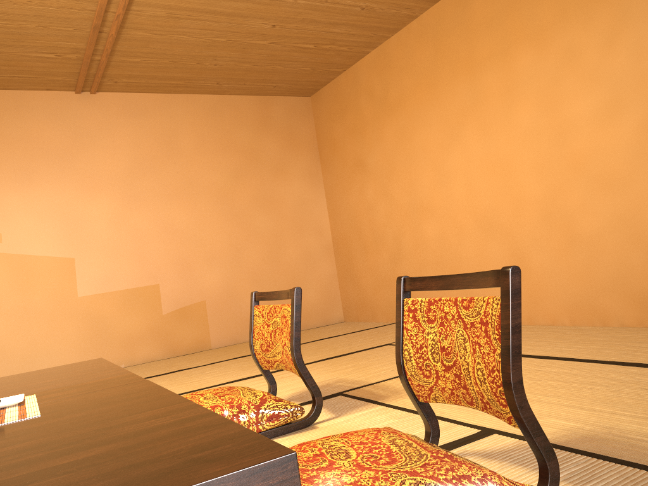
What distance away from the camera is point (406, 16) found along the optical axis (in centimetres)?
448

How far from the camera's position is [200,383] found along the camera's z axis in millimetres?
3547

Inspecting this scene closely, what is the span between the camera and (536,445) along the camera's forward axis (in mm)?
1214

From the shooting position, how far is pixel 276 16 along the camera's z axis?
4.14 metres

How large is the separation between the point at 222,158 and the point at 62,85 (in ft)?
5.08

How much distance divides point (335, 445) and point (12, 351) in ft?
13.5

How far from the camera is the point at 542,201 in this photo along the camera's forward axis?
370 cm

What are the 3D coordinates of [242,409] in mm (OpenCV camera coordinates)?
(-300, 570, 2057)

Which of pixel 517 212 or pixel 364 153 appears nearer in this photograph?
pixel 517 212

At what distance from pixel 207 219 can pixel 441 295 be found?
2.37 metres

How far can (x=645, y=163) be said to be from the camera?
3.08 m

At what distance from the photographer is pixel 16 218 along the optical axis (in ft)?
15.4

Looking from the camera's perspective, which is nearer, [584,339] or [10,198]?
[584,339]

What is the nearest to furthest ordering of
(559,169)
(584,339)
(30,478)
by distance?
(30,478), (584,339), (559,169)

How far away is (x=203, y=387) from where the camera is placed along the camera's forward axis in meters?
3.40

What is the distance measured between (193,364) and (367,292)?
76.8 inches

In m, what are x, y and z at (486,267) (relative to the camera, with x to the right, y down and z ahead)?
(1.22, 0.10, 4.21)

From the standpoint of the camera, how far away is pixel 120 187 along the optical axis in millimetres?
5124

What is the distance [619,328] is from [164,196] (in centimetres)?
394

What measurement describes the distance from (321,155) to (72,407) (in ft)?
16.4

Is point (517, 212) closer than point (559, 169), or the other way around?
point (559, 169)

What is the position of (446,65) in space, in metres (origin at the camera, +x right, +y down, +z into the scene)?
(0.94, -1.45, 4.32)

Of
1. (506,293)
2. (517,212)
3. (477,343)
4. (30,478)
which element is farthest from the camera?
(517,212)
